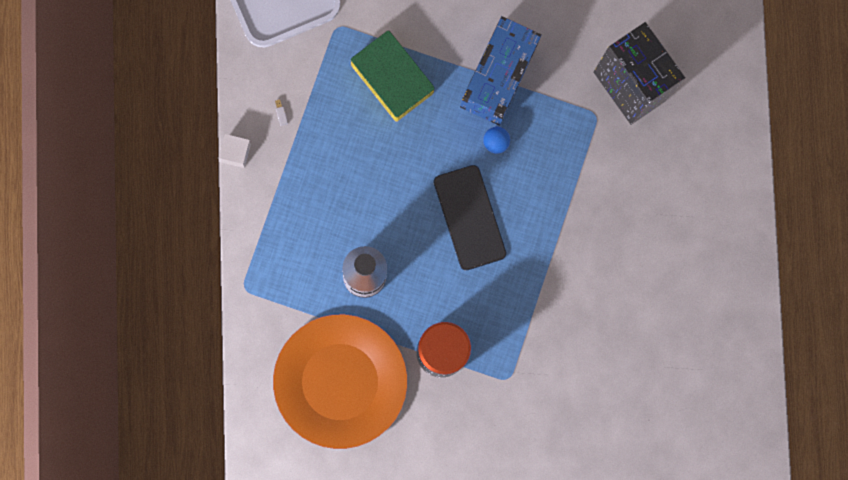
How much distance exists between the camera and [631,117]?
2622 millimetres

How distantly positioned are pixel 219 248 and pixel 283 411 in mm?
811

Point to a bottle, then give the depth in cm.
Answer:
(364, 271), 244.0 cm

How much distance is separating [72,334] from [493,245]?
689mm

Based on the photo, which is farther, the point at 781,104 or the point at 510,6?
the point at 781,104

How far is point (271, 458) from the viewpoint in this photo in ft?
8.448

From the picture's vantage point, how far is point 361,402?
2584mm

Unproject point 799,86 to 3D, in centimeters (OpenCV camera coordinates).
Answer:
(72.0, -29.4, 339.9)

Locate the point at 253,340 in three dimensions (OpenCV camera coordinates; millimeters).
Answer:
(-250, 147, 2595)

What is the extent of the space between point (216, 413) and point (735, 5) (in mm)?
1246

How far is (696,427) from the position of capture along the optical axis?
2602mm

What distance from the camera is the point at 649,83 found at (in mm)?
2489

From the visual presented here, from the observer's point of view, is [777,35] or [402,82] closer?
[402,82]

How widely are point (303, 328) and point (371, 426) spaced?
17.3 cm

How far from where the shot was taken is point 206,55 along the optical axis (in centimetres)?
336.6

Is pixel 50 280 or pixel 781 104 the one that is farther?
pixel 781 104

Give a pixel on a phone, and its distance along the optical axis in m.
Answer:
[469,217], 2.619 m

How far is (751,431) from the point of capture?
102.53 inches

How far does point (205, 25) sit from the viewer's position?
3.373 m
